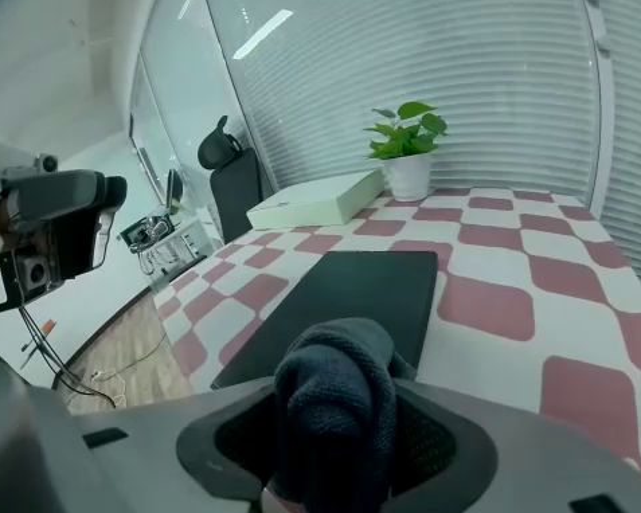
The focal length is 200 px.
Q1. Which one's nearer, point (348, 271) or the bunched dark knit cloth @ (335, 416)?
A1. The bunched dark knit cloth @ (335, 416) is the nearer one.

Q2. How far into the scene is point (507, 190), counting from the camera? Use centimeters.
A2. Around 34.7 cm.

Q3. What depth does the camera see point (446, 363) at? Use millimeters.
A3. Point (446, 363) sits about 116 mm away.

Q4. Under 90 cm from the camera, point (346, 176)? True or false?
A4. True

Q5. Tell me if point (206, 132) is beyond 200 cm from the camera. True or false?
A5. False

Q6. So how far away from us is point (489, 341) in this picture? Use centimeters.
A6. The depth is 11.5 cm.

